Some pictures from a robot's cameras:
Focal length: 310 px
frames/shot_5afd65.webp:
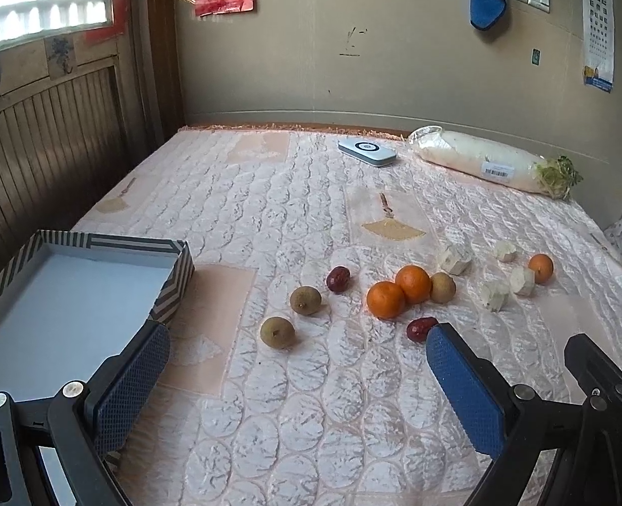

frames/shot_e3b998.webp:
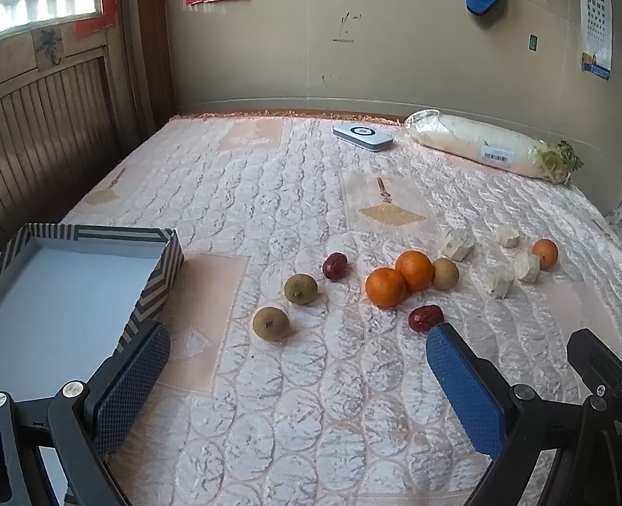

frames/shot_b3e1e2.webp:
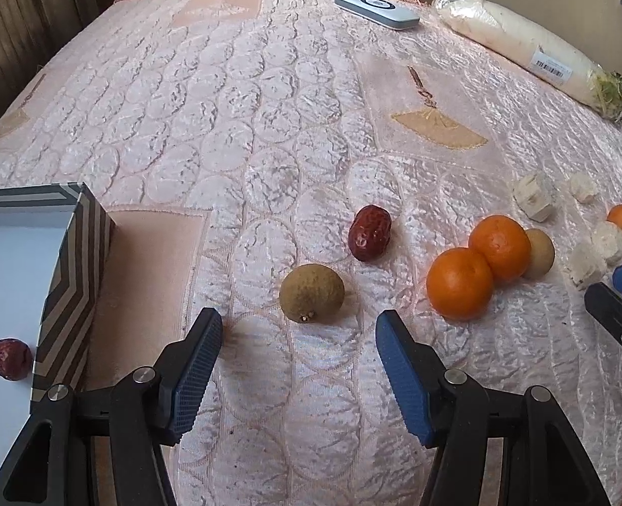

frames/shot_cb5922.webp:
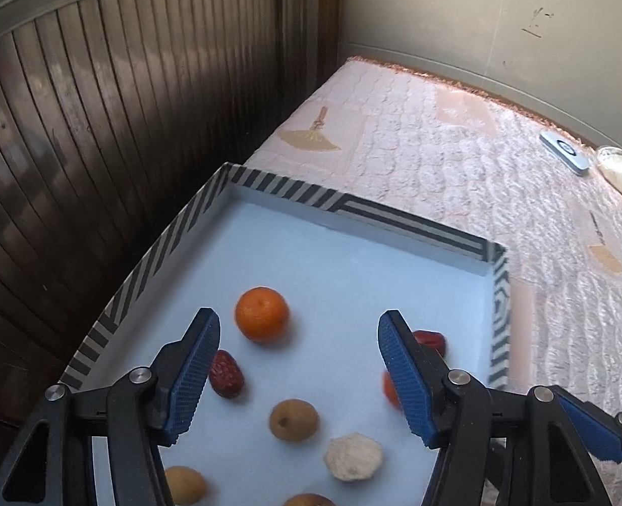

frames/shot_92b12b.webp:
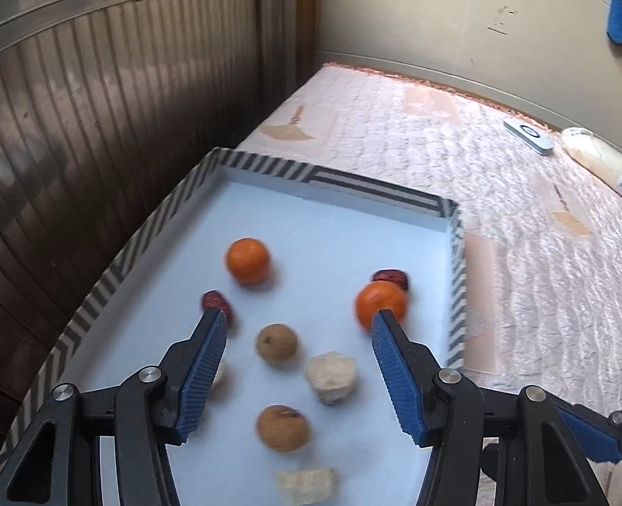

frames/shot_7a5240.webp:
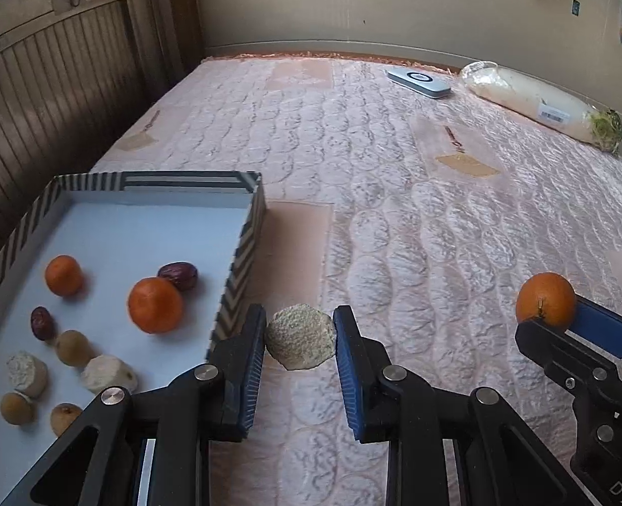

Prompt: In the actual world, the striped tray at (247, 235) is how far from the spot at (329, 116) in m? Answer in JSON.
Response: {"answer_m": 0.230}

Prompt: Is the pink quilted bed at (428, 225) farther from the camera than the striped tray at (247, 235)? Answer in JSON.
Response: {"answer": true}

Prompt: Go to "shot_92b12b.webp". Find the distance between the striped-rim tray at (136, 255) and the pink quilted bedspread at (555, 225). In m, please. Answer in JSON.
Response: {"answer_m": 0.425}

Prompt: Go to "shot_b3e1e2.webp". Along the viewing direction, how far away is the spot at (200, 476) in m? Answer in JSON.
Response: {"answer_m": 0.095}

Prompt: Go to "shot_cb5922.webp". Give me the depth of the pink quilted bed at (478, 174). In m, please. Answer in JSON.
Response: {"answer_m": 0.305}

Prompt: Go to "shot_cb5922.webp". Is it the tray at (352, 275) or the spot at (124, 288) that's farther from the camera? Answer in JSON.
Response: {"answer": "tray at (352, 275)"}

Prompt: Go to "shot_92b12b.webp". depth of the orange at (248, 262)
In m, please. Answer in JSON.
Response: {"answer_m": 0.202}

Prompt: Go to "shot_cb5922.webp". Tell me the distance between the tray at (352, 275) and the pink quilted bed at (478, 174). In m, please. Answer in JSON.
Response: {"answer_m": 0.209}

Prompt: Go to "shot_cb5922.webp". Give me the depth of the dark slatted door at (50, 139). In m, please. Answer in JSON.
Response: {"answer_m": 0.173}

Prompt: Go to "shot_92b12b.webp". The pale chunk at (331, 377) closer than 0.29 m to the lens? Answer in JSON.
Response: {"answer": true}

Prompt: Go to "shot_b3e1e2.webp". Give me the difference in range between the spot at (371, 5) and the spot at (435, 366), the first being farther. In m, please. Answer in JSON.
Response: {"answer_m": 0.185}

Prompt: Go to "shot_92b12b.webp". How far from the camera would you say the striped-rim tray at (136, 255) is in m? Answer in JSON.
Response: {"answer_m": 0.199}

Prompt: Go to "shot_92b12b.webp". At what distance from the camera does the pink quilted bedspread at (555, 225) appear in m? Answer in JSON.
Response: {"answer_m": 0.284}

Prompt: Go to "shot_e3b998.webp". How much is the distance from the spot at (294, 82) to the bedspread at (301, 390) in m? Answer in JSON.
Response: {"answer_m": 0.755}

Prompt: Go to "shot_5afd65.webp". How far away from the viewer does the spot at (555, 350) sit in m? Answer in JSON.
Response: {"answer_m": 0.218}

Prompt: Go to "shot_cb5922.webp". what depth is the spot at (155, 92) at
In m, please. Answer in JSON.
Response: {"answer_m": 0.274}

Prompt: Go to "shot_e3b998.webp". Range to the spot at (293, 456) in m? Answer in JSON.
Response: {"answer_m": 0.157}

